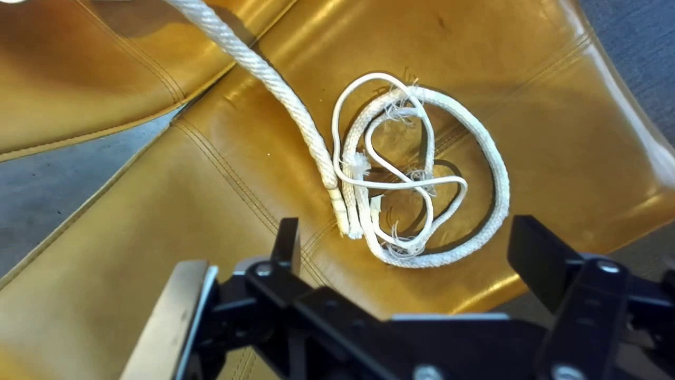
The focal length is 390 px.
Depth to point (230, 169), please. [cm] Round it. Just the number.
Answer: 42
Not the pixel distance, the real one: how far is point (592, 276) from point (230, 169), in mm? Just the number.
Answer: 368
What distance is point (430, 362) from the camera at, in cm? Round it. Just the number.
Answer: 7
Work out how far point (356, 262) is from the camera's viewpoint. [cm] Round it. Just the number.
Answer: 48
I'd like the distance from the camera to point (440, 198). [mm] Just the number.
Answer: 460
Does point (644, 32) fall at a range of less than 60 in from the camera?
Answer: Yes.
